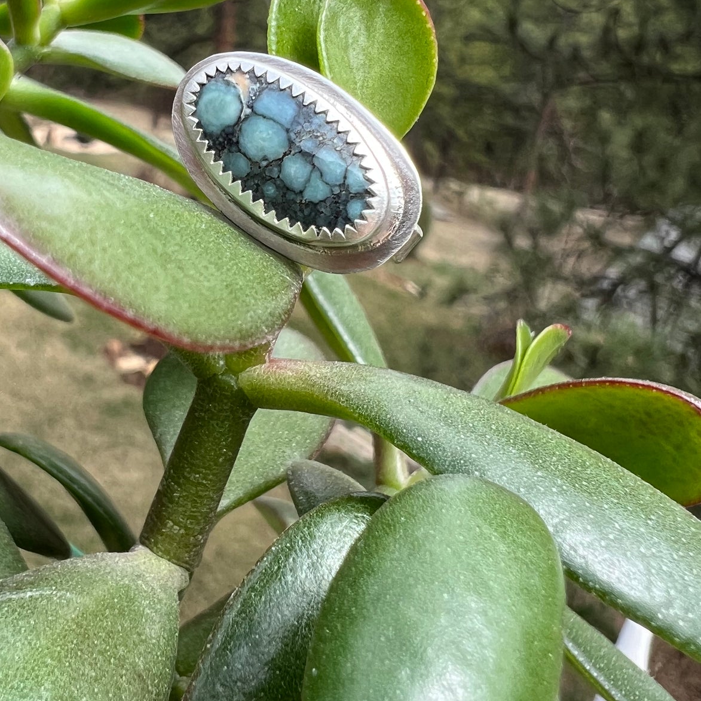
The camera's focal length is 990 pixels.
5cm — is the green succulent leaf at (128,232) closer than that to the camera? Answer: no
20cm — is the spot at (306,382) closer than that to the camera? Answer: yes
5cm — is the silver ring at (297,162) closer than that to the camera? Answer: no
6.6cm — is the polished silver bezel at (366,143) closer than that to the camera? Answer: no
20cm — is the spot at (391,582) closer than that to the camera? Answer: yes
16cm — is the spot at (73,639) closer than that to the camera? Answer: yes
